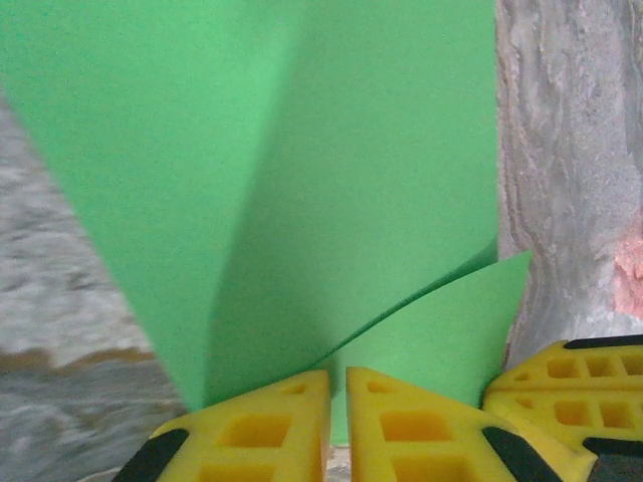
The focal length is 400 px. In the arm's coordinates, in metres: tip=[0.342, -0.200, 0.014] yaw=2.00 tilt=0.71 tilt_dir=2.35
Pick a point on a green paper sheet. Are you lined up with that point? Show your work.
Green paper sheet: at (443, 341)
Spot straight below the gripper: (328, 387)
Error right in the picture ~ 0.042 m
Error up in the picture ~ -0.002 m
Picture right, in the arm's axes = (cos(yaw), sin(yaw)) = (cos(2.00), sin(2.00)) = (-0.416, 0.909)
Picture up, in the arm's axes = (-sin(yaw), cos(yaw)) = (-0.909, -0.416)
Move = error right * picture right + error up * picture up = 0.042 * (-0.416, 0.909) + (-0.002) * (-0.909, -0.416) = (-0.016, 0.039) m
Target = tip + move = (0.342, -0.200) + (-0.016, 0.039) = (0.326, -0.161) m
Length of the move = sqrt((-0.016)**2 + 0.039**2) = 0.042 m
Lined up (within 0.02 m)? 0.042 >= 0.02, so no
